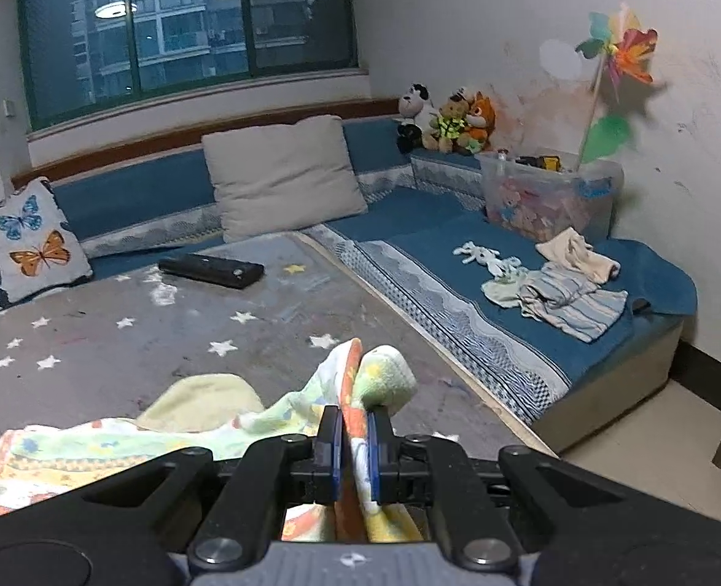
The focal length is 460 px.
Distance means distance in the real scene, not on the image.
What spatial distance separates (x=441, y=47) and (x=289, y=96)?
98.7 centimetres

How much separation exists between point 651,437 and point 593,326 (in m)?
0.46

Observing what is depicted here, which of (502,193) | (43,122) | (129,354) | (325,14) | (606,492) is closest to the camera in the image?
(606,492)

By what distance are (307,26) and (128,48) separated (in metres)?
1.12

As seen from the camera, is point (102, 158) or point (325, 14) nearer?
point (102, 158)

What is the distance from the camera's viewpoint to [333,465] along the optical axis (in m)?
0.09

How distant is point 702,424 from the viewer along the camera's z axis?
3.353ft

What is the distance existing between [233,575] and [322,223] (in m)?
1.79

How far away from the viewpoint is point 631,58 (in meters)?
0.95

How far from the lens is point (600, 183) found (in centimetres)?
118.4

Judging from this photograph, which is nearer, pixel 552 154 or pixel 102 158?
pixel 552 154

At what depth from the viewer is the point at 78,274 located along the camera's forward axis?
57.75 inches

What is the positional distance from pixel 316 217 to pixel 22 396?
152.7 centimetres

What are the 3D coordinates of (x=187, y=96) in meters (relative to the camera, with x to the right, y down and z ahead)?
(-0.963, -1.105, 2.255)

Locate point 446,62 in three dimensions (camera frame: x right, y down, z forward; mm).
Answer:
(401, -1074, 1911)

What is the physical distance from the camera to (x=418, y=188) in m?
2.06

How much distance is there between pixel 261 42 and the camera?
2.45m

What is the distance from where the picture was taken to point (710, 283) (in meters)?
1.02

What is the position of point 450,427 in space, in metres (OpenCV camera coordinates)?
(0.057, 0.084, 0.274)

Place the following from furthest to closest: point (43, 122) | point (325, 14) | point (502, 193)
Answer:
point (325, 14), point (43, 122), point (502, 193)

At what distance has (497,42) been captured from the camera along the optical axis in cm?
156.6

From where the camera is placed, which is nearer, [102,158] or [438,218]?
[438,218]

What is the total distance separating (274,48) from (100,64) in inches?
42.27
